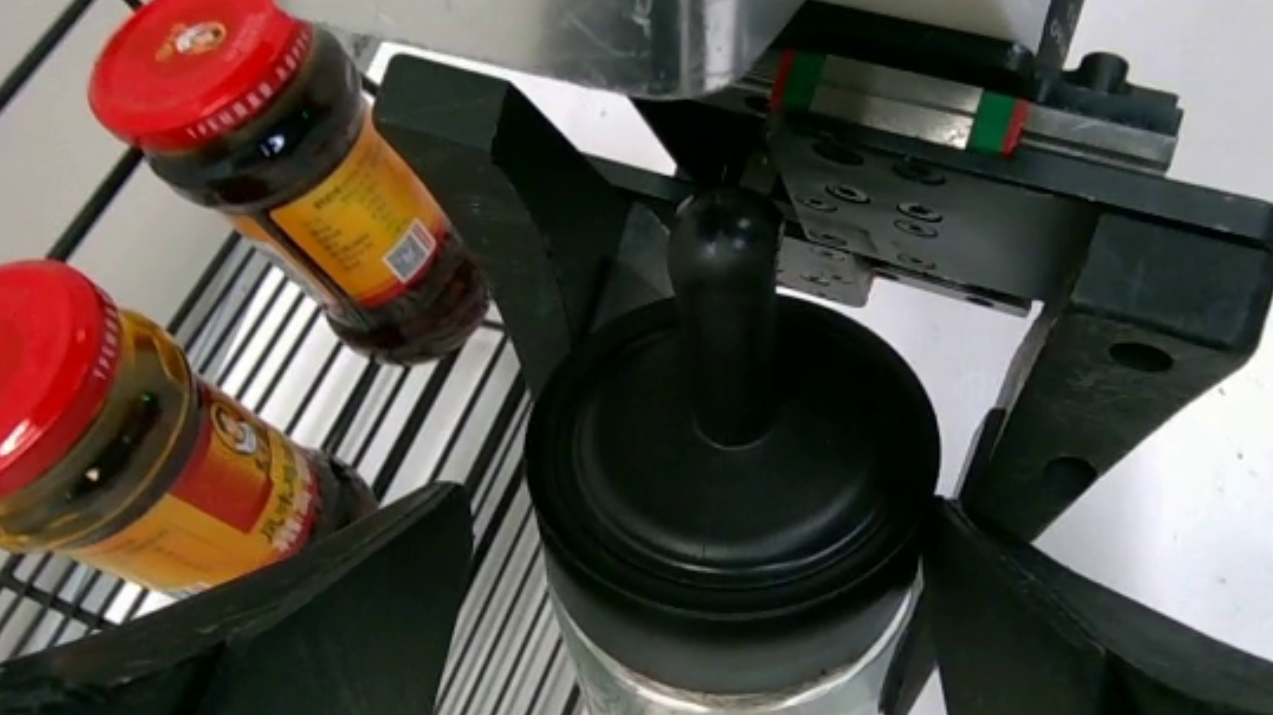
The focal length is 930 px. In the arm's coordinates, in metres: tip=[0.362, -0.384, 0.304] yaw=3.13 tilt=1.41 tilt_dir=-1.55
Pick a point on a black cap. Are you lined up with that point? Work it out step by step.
Black cap: at (732, 455)
Where the gripper would land, going straight down: (691, 514)
Gap right in the image: about 0.010 m
Gap up in the image: about 0.001 m
Image right, in the arm's axes = (cos(yaw), sin(yaw)) = (cos(3.13), sin(3.13)) = (-1.000, 0.012)
Image up, in the arm's axes = (-sin(yaw), cos(yaw)) = (-0.012, -1.000)
Move = gap right * image right + gap up * image up = 0.010 * (-1.000, 0.012) + 0.001 * (-0.012, -1.000) = (-0.010, -0.001) m
Goal = tip + move = (0.362, -0.384) + (-0.010, -0.001) = (0.352, -0.385) m
Distance to move = sqrt((-0.010)^2 + (-0.001)^2) = 0.010 m
Lined up (within 0.02 m)? 0.010 < 0.02, so yes
